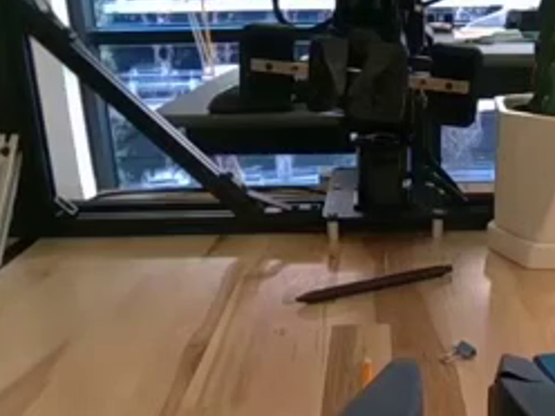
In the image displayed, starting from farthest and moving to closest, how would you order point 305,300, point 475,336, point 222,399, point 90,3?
point 90,3 → point 305,300 → point 475,336 → point 222,399

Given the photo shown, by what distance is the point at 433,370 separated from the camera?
1.570 feet

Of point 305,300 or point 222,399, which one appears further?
point 305,300

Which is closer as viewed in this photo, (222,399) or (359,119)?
(222,399)

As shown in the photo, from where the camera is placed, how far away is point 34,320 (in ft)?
1.980

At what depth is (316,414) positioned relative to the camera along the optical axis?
17.26 inches

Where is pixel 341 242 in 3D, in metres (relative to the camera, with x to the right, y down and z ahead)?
(0.066, 0.035, 0.729)

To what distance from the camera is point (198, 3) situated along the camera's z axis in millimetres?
3486

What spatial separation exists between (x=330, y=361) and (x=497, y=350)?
0.395ft

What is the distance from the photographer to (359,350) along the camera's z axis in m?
0.515

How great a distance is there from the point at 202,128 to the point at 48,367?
67.1 centimetres

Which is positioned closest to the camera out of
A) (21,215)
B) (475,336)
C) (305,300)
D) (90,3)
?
(475,336)

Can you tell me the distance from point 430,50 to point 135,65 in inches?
124.96

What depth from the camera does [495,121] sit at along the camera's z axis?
0.656 m

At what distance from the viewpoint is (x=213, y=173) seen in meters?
0.778

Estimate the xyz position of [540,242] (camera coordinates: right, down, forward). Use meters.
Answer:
(0.236, 0.030, 0.627)

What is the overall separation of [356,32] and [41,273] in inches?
14.38

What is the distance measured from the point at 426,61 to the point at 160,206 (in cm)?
36.1

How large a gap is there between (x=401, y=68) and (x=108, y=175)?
120.04 inches

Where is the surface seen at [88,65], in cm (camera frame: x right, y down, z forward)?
(-18.1, -13.9, 77.3)

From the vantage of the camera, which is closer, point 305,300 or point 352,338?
point 352,338

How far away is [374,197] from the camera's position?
30.04 inches

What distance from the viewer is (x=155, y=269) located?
0.696 m
